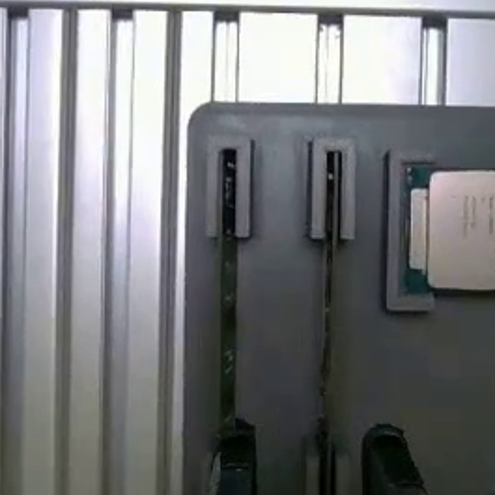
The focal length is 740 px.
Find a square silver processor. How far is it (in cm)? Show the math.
Pixel: (480, 228)
Endpoints: (480, 170), (480, 290)
Span in pixels = 290 - 170 = 120 px
Real span ≈ 4.2 cm
Distance = focal length * real span / span in pixels = 740 * 4.2 / 120 = 25.9 cm
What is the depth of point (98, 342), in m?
0.28
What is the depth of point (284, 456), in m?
0.27
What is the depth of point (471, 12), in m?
0.28
